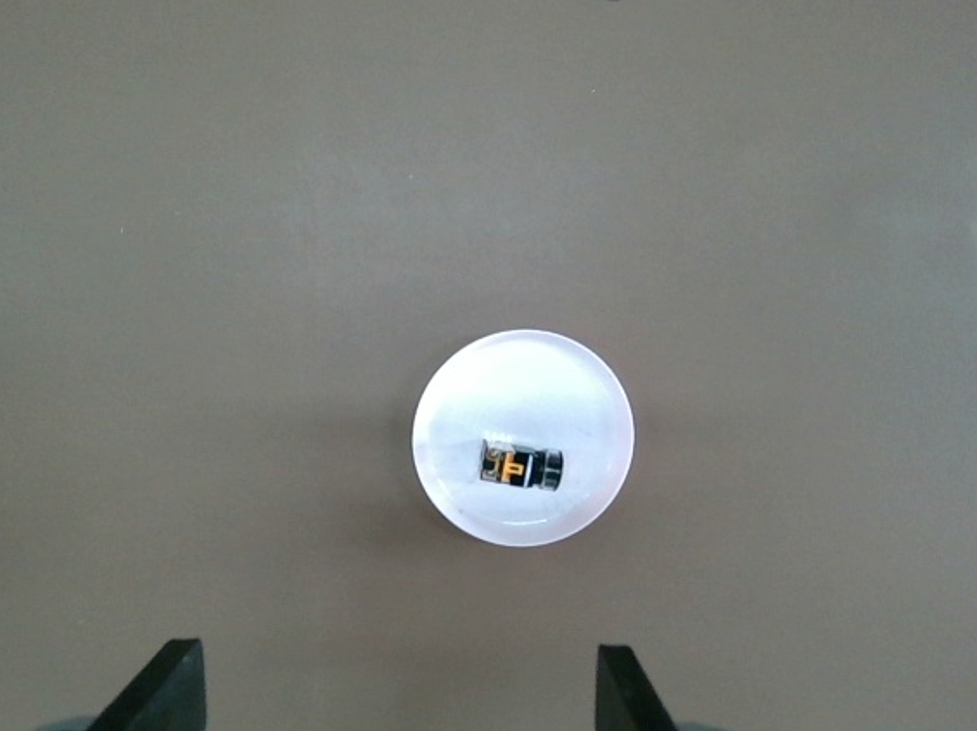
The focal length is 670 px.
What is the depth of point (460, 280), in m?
0.557
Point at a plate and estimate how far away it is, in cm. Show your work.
Pixel: (524, 422)
Edges: (412, 438), (633, 438)
Apparent size = 633 − 412 = 221 px
Real size ≈ 18.6 cm
Distance from the camera = focal length × real size ÷ apparent size = 670 × 18.6 ÷ 221 = 56.4 cm
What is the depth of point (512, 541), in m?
0.579
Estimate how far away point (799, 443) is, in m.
0.583
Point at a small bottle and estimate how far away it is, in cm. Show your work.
Pixel: (509, 465)
Edges: (482, 460), (560, 472)
Apparent size = √((560 − 482)² + (472 − 460)²) = 79 px
Real size ≈ 6.6 cm
Distance from the camera = focal length × real size ÷ apparent size = 670 × 6.6 ÷ 79 = 56.0 cm
